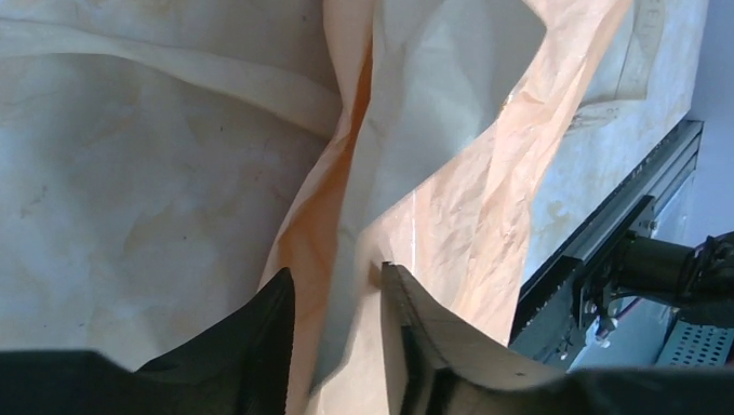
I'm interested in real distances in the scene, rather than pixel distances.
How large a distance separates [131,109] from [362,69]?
6.8 cm

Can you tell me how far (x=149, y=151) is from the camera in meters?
0.139

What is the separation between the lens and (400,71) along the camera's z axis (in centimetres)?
10.2

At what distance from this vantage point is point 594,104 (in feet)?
1.254

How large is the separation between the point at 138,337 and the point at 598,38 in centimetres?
19.1

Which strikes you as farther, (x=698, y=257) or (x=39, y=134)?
(x=698, y=257)

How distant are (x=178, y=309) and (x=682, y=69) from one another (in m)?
0.610

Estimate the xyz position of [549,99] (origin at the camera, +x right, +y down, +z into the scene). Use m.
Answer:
(0.065, -0.038, 0.170)

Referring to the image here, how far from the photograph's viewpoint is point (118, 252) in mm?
139

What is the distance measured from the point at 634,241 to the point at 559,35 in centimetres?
40.9

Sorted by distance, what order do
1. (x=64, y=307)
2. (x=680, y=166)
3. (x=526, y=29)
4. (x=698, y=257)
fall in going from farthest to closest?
(x=680, y=166), (x=698, y=257), (x=64, y=307), (x=526, y=29)

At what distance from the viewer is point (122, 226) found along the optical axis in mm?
138

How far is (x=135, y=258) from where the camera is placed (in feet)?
0.470

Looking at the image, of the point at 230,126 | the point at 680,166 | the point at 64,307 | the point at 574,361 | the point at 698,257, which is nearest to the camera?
the point at 64,307

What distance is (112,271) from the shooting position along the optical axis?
5.46 inches

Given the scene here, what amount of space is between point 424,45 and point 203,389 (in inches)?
3.08

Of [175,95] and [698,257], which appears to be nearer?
[175,95]

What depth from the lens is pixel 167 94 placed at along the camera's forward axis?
13.9cm

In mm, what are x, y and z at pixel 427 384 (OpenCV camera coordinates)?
(9, 27, 72)

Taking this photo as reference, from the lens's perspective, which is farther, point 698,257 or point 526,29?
point 698,257

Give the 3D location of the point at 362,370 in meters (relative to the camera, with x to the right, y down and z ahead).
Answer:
(-0.002, 0.051, 0.145)

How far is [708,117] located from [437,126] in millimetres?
740

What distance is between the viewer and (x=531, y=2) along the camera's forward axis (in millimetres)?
145
